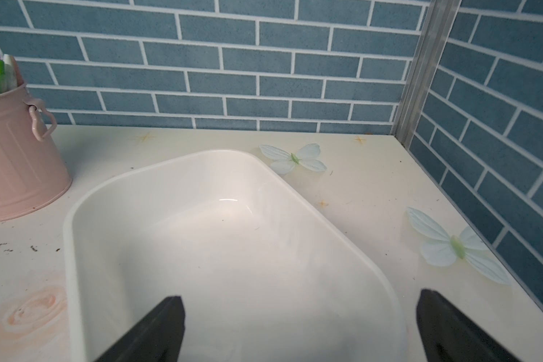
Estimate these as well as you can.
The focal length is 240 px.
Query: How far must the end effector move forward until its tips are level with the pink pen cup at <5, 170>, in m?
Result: ~0.146 meters.
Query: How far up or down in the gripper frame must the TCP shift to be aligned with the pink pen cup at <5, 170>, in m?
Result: 0.023 meters down.
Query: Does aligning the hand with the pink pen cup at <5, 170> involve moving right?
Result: No.
